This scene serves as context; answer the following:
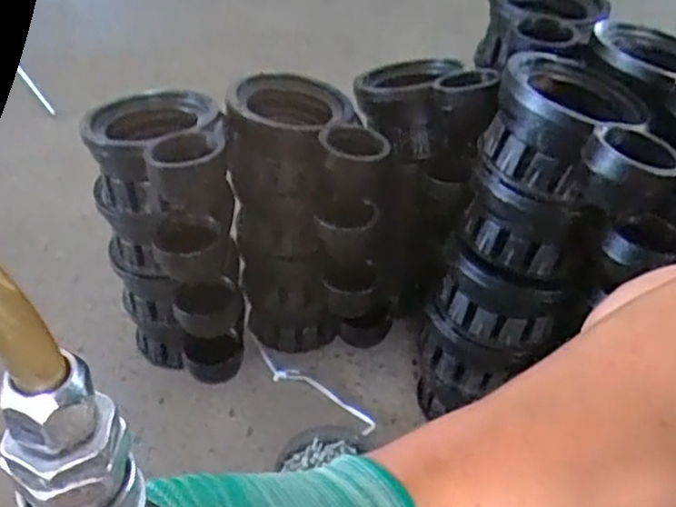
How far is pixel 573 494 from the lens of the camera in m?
0.255

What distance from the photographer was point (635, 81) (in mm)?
659

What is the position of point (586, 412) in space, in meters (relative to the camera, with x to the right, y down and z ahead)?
(0.097, 0.062, 0.262)

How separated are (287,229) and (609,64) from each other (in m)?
0.386

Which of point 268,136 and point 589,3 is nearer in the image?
point 268,136

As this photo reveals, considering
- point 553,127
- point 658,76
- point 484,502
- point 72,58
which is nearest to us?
point 484,502

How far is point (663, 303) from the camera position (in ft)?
0.941

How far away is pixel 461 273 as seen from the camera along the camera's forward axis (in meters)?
0.700

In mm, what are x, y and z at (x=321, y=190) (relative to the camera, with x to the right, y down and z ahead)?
(-19, -70, 746)

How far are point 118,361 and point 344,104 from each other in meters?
0.478

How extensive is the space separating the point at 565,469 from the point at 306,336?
70.8 centimetres

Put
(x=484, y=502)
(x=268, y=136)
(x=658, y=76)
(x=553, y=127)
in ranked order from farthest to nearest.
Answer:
(x=268, y=136)
(x=658, y=76)
(x=553, y=127)
(x=484, y=502)

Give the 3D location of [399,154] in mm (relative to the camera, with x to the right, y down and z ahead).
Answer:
(74, -119, 811)

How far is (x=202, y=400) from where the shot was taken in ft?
2.896

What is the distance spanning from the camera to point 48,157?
3.932 feet

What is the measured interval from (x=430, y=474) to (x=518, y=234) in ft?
1.540

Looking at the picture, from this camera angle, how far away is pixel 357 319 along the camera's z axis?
0.841 m

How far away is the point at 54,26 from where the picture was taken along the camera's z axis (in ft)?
5.430

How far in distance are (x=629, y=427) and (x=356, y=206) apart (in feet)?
1.673

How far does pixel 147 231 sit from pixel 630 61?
0.527 meters

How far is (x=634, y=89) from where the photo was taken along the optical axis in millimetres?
662

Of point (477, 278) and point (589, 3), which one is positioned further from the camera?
point (589, 3)
